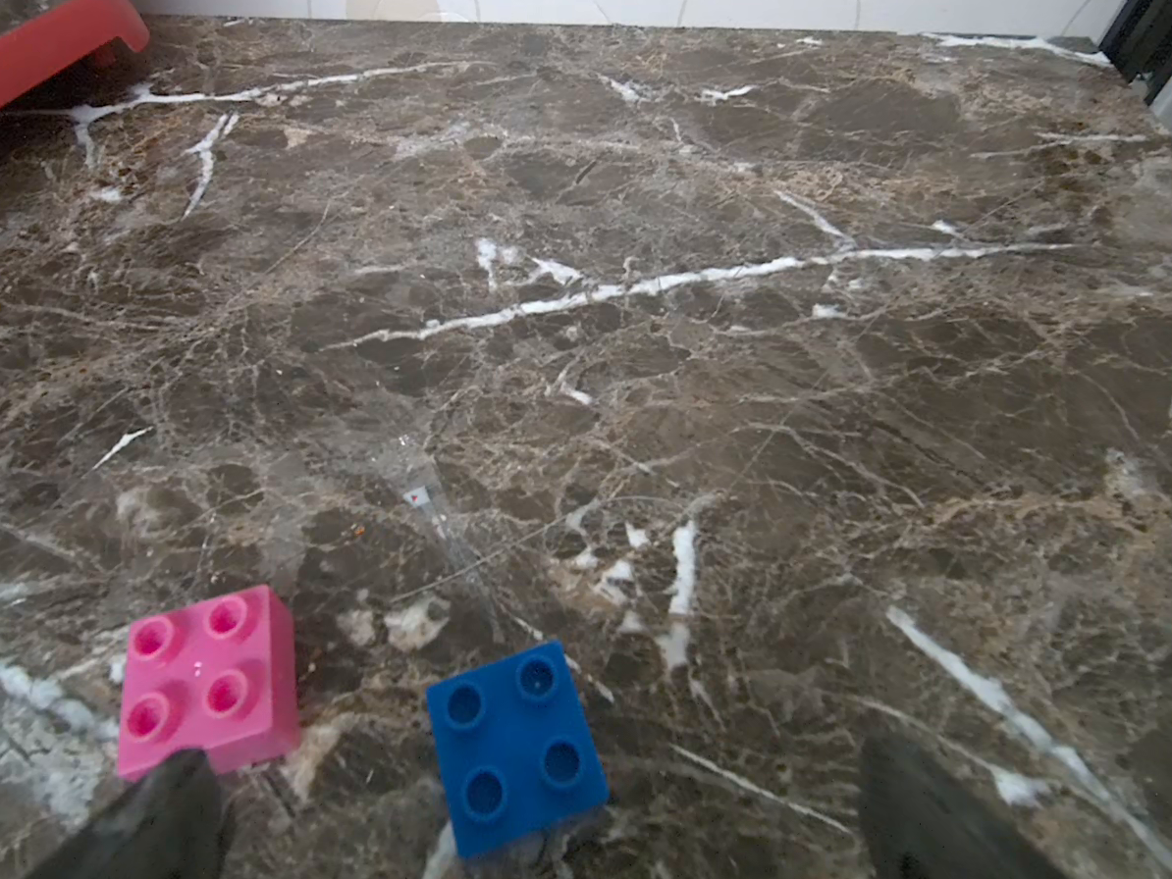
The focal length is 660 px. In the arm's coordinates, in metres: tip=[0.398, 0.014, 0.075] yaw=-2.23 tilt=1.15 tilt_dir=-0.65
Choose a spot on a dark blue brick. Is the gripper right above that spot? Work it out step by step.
Dark blue brick: pixel (514, 749)
Going straight down, the gripper lands at: (545, 832)
Offset right in the picture ≈ -0.007 m
Offset up in the picture ≈ 0.014 m
Picture right, in the arm's axes = (cos(yaw), sin(yaw)) = (cos(-2.23), sin(-2.23)) = (-0.612, -0.790)
Picture up, in the arm's axes = (-sin(yaw), cos(yaw)) = (0.790, -0.612)
Move = offset right × picture right + offset up × picture up = -0.007 × (-0.612, -0.790) + 0.014 × (0.790, -0.612) = (0.015, -0.003) m
Goal = tip + move = (0.398, 0.014) + (0.015, -0.003) = (0.413, 0.011) m
Distance to move = √(0.015² + (-0.003)²) = 0.015 m
Lined up (within 0.02 m)? 0.015 < 0.02, so yes
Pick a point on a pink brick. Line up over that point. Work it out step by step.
Pink brick: pixel (210, 682)
Going straight down, the gripper lands at: (545, 832)
Offset right in the picture ≈ -0.073 m
Offset up in the picture ≈ 0.024 m
Picture right, in the arm's axes = (cos(yaw), sin(yaw)) = (cos(-2.23), sin(-2.23)) = (-0.612, -0.790)
Picture up, in the arm's axes = (-sin(yaw), cos(yaw)) = (0.790, -0.612)
Move = offset right × picture right + offset up × picture up = -0.073 × (-0.612, -0.790) + 0.024 × (0.790, -0.612) = (0.064, 0.043) m
Goal = tip + move = (0.398, 0.014) + (0.064, 0.043) = (0.462, 0.057) m
Distance to move = √(0.064² + 0.043²) = 0.077 m
Lined up already (within 0.02 m)? 0.077 ≥ 0.02, so no
